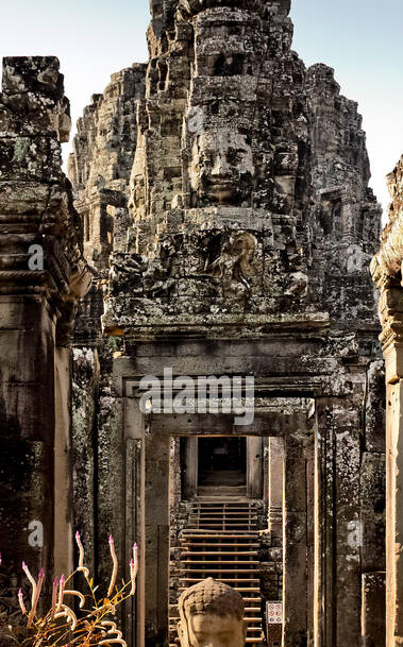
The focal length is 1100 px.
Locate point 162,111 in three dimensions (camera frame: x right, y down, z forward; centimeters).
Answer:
(-80, -427, 2285)

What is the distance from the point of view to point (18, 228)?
7.83 m

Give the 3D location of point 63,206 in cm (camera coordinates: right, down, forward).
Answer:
(-98, -82, 793)

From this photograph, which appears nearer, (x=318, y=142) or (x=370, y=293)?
(x=370, y=293)

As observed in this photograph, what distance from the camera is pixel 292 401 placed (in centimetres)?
1134

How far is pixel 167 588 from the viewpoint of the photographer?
1184 centimetres

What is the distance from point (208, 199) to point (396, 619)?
11.6 meters

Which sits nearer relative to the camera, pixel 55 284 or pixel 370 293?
pixel 55 284

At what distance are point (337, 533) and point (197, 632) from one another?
7.45m

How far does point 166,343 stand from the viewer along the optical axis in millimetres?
11405

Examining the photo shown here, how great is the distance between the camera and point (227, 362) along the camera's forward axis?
37.4 feet

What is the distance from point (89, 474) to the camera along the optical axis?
36.4 feet

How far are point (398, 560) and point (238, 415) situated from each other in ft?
10.3

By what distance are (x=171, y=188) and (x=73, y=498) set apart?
1245 cm

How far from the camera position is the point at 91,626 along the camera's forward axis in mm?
3287

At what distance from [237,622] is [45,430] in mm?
4382

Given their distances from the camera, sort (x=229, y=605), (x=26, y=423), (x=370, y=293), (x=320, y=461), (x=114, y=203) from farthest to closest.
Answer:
(x=114, y=203)
(x=370, y=293)
(x=320, y=461)
(x=26, y=423)
(x=229, y=605)

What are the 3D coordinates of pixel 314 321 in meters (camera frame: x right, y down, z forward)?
(1.15, -0.02, 11.26)

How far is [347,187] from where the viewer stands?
3470cm

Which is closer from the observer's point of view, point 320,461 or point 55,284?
point 55,284

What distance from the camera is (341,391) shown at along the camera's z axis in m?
11.2

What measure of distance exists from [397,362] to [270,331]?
2.49m

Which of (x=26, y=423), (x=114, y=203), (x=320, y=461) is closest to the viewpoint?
(x=26, y=423)
